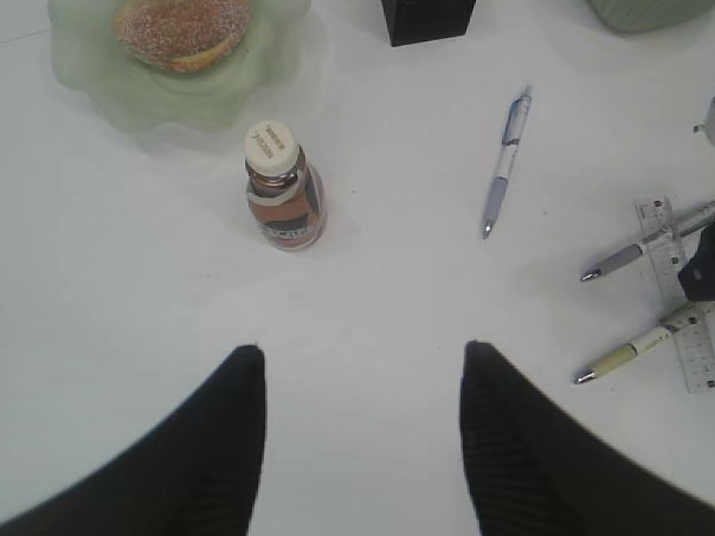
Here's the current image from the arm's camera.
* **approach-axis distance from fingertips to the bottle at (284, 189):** 25.7 cm
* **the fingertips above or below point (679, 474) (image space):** above
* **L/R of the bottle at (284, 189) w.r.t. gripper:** left
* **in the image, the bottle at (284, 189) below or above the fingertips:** above
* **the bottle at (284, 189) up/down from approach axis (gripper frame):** 3.6 cm down
